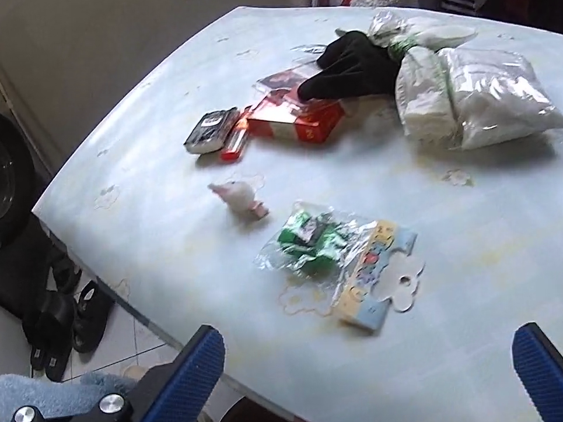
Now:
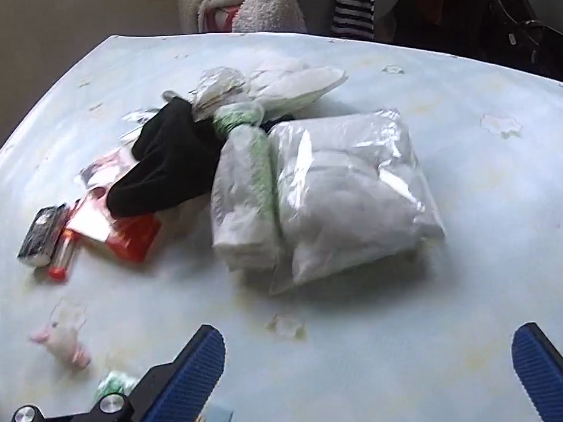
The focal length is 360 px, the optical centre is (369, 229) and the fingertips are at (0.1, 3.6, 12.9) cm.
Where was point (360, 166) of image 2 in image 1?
[506, 75]
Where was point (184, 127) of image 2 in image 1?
[367, 46]
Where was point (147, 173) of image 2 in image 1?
[345, 69]
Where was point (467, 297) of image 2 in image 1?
out of view
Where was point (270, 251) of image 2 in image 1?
[449, 121]
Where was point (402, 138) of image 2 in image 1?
[528, 67]
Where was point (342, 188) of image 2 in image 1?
[498, 84]
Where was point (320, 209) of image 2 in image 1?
[485, 93]
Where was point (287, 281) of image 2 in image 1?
[456, 148]
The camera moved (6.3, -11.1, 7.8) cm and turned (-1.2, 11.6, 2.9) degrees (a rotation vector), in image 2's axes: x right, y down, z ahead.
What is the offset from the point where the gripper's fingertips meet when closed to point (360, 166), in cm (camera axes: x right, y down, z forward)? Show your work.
Match in image 1: (506, 75)
Lens distortion: too large to triangulate
Estimated depth ≈ 22.4 cm
Right of the camera = (x − centre x) × depth / focal length = (360 − 369) × 22.4 / 360 = -0.6 cm
Down from the camera = (y − centre y) × depth / focal length = (166 − 229) × 22.4 / 360 = -3.9 cm
Offset = (right, down, depth) − fingertips = (-0.6, -3.9, 22.4) − (0.1, 3.6, 12.9) = (-0.7, -7.5, 9.5) cm
Between the fingers? no
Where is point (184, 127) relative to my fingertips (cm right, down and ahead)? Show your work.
Match in image 1: (367, 46)
Lens distortion: too large to triangulate
Estimated depth ≈ 23.3 cm
Right of the camera ≈ -13.7 cm
Down from the camera ≈ -7.5 cm
Offset = (right, down, depth) − fingertips = (-13.7, -7.5, 23.3) − (0.1, 3.6, 12.9) = (-13.8, -11.1, 10.4) cm
Between the fingers? no
